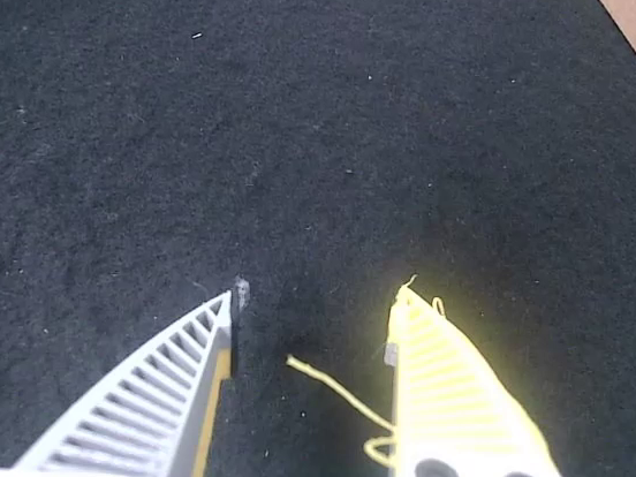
Between point x=110, y=441 and point x=625, y=403, the object deeper in the scene is point x=625, y=403.
Measured from the camera, point x=88, y=381 is 15 cm away.
Relative to the camera, point x=588, y=305 sits at a depth of 16 cm.
For point x=249, y=96 versus point x=476, y=466, the deeper object is point x=249, y=96.
Point x=375, y=308 is at a depth of 16 cm.
As the crow flies, point x=88, y=381 to point x=476, y=466 is 12 cm.
